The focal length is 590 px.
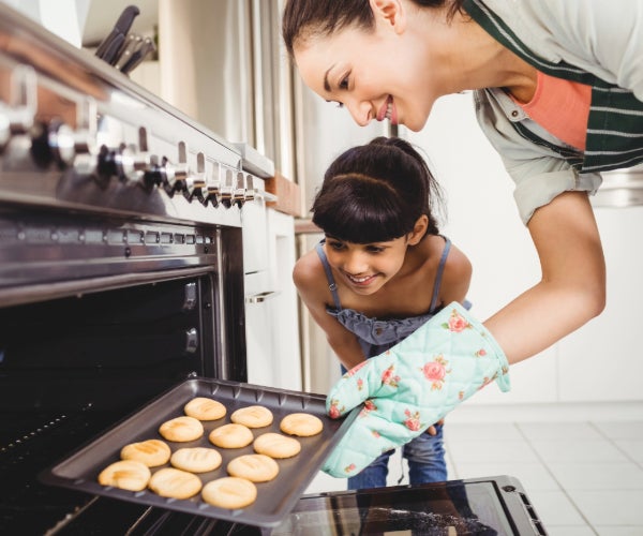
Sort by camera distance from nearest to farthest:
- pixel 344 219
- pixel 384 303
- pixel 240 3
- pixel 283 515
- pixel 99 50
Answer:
pixel 283 515 < pixel 99 50 < pixel 344 219 < pixel 384 303 < pixel 240 3

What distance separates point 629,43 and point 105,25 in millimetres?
1680

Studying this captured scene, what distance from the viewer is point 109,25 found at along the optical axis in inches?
75.1

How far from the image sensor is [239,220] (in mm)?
1004

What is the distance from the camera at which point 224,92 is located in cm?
254

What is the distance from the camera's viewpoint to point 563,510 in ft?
6.13

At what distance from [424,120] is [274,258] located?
601 millimetres

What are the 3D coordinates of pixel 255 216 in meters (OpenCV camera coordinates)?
(-0.13, -0.10, 1.14)

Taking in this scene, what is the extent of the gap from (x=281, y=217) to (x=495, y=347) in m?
0.85

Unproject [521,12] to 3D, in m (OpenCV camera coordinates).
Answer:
(0.26, -0.34, 0.77)

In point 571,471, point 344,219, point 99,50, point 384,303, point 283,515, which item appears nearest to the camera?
point 283,515

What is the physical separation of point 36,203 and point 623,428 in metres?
2.80

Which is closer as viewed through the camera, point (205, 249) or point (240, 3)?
point (205, 249)

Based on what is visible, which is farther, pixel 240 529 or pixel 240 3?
pixel 240 3

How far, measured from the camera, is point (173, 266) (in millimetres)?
751

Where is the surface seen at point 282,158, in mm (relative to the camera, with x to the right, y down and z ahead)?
(-179, -503, 2689)

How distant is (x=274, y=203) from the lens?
143 centimetres

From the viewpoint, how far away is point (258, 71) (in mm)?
2650

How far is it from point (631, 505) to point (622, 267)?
1119 mm

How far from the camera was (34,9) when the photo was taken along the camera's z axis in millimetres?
977

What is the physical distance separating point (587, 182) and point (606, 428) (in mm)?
2013

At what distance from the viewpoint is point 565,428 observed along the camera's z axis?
266 centimetres

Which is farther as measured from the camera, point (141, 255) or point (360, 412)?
point (360, 412)
